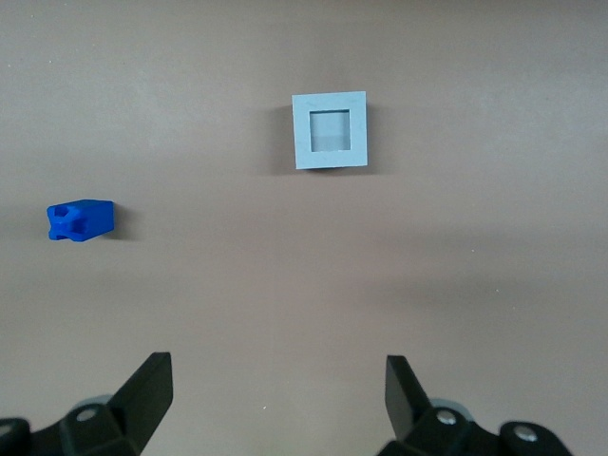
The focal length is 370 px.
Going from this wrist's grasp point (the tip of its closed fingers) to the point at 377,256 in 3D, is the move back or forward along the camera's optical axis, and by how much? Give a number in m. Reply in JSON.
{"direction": "forward", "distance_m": 0.410}

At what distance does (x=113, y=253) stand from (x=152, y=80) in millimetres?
268

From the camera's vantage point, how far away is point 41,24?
1.662 feet

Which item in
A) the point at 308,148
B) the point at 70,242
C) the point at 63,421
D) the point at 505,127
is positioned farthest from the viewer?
the point at 70,242

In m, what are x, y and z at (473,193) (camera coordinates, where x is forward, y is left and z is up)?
(0.546, -0.247, 0.053)

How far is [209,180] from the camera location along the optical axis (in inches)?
21.49

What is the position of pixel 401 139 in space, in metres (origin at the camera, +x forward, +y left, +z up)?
(0.532, -0.135, 0.130)

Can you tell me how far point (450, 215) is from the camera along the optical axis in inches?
21.75

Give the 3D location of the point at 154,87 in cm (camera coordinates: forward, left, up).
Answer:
(52.1, 22.1, 20.2)

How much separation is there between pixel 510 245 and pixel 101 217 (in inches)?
24.12

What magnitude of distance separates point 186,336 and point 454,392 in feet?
1.48

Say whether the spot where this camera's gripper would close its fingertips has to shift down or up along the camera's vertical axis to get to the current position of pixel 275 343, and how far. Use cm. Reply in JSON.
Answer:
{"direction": "down", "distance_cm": 13.3}

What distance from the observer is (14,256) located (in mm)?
570

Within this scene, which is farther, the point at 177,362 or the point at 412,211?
the point at 177,362

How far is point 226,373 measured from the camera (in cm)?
60.3

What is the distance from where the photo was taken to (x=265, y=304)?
22.85 inches

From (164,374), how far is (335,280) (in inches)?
17.65

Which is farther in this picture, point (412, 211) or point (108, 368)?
point (108, 368)

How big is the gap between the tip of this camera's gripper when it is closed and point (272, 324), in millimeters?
446

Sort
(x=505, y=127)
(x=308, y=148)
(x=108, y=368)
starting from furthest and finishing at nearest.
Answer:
(x=108, y=368)
(x=505, y=127)
(x=308, y=148)

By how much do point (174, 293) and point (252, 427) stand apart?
0.882 ft

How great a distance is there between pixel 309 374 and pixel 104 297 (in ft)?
1.16

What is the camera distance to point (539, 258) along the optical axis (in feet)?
1.85

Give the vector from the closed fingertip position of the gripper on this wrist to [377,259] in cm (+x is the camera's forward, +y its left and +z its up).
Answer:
(41.1, -11.7, 0.5)

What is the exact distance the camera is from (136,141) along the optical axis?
536 millimetres

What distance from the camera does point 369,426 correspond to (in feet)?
2.03
